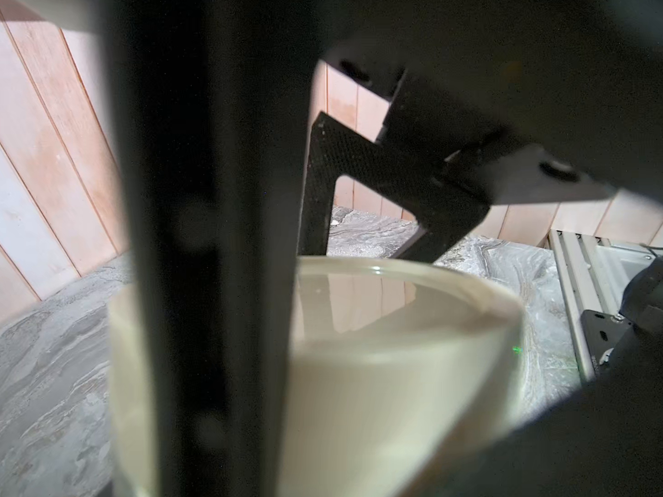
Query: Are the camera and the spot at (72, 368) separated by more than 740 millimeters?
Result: no
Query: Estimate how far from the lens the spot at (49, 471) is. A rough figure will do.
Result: The depth is 265 millimeters.
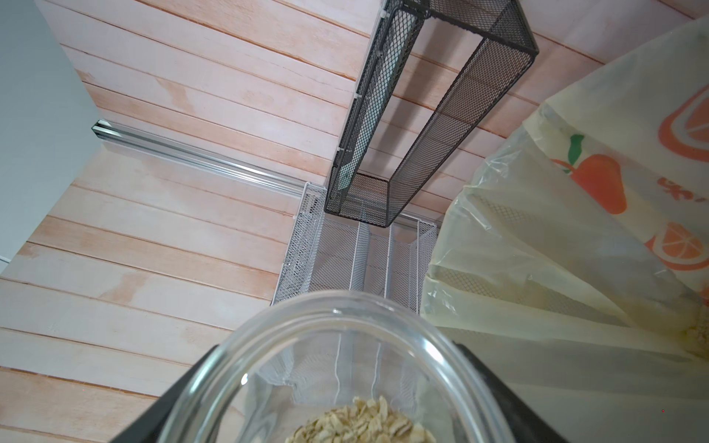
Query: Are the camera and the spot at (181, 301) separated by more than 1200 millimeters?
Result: no
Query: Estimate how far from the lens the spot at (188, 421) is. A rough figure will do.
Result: The depth is 71 millimeters.
